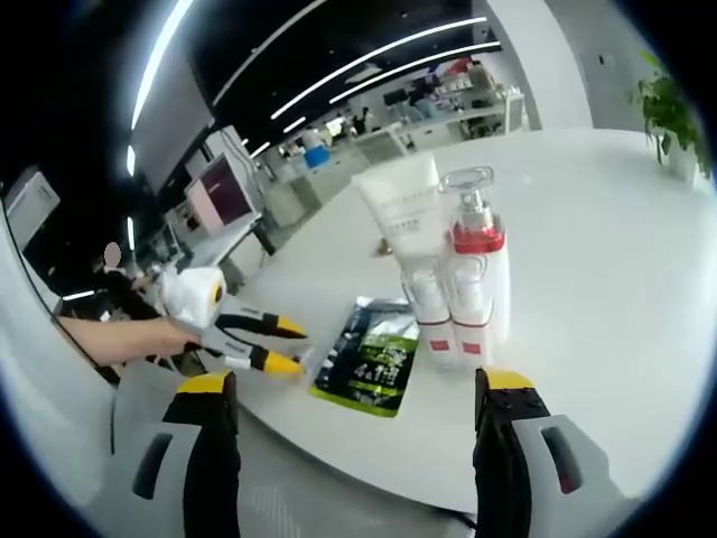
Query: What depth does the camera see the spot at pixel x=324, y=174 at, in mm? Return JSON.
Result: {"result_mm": 2821}
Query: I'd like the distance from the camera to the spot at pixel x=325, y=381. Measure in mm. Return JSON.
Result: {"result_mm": 262}
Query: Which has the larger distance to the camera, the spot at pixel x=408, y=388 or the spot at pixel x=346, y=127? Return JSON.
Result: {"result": "spot at pixel x=346, y=127"}
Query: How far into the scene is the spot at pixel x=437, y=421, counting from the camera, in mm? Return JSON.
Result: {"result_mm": 169}
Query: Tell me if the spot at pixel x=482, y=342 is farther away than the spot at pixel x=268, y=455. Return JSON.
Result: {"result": false}
